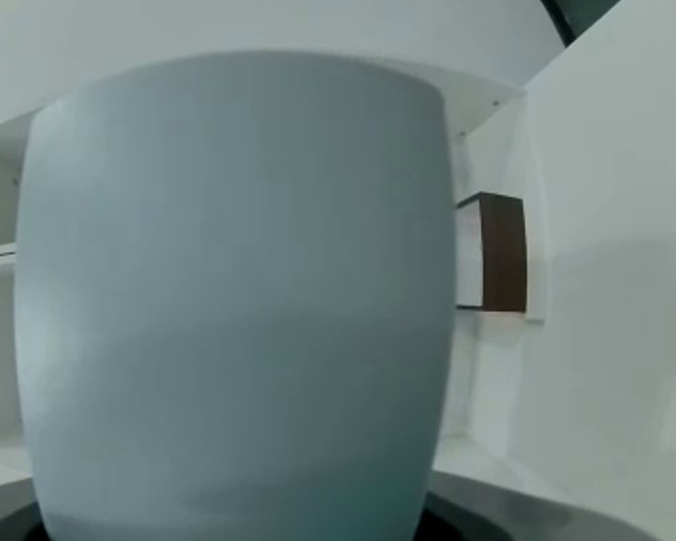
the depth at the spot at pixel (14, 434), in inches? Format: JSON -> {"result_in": 12.2}
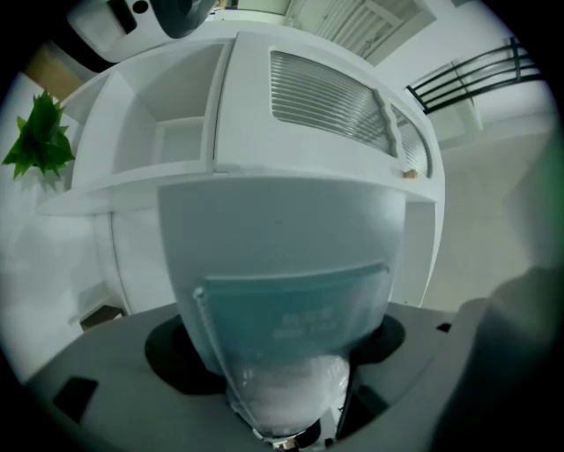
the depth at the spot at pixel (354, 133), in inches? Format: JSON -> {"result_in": 6.4}
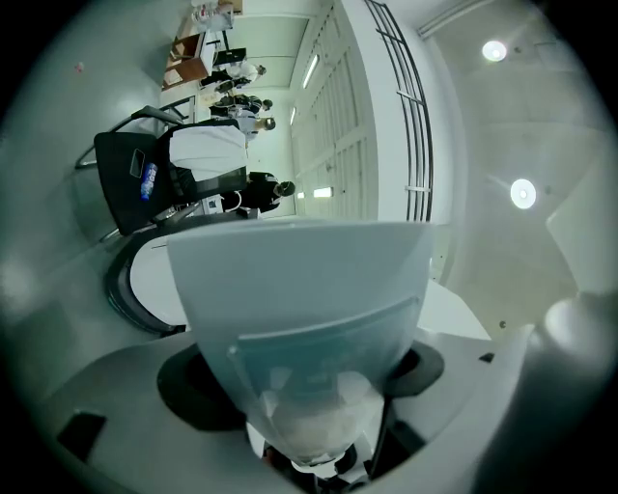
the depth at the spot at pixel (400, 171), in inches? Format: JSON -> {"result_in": 65.8}
